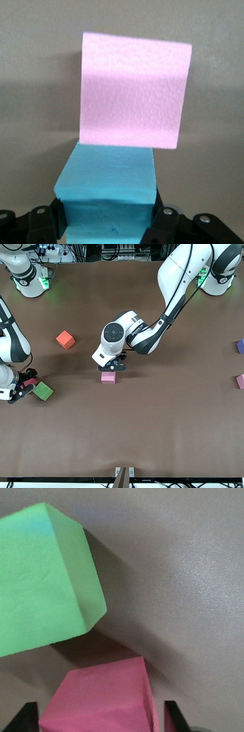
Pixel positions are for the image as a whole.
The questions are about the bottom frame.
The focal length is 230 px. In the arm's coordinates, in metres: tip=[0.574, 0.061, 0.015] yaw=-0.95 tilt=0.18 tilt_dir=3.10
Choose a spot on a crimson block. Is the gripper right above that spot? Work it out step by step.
Crimson block: at (104, 714)
Spot straight below the gripper: (101, 706)
Error right in the image ≈ 0.009 m
Error up in the image ≈ 0.027 m (measured in the arm's xy plane; from this camera angle, the point appears below the landing spot)
Image right, in the arm's axes = (cos(yaw), sin(yaw)) = (cos(-0.95), sin(-0.95)) = (0.582, -0.813)
Image up, in the arm's axes = (-sin(yaw), cos(yaw)) = (0.813, 0.582)
Move = error right * image right + error up * image up = 0.009 * (0.582, -0.813) + 0.027 * (0.813, 0.582) = (0.027, 0.008) m
New position = tip + move = (0.574, 0.061) + (0.027, 0.008) = (0.601, 0.069) m
Distance to move = sqrt(0.027^2 + 0.008^2) = 0.028 m
Lined up (within 0.02 m)? 0.028 >= 0.02, so no
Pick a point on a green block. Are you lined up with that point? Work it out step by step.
Green block: at (14, 578)
Spot straight below the gripper: (101, 706)
Error right in the image ≈ -0.030 m
Error up in the image ≈ 0.093 m
Image right, in the arm's axes = (cos(yaw), sin(yaw)) = (cos(-0.95), sin(-0.95)) = (0.582, -0.813)
Image up, in the arm's axes = (-sin(yaw), cos(yaw)) = (0.813, 0.582)
Move = error right * image right + error up * image up = -0.030 * (0.582, -0.813) + 0.093 * (0.813, 0.582) = (0.058, 0.079) m
New position = tip + move = (0.574, 0.061) + (0.058, 0.079) = (0.632, 0.140) m
Distance to move = sqrt(0.058^2 + 0.079^2) = 0.098 m
Lined up (within 0.02 m)? 0.098 >= 0.02, so no
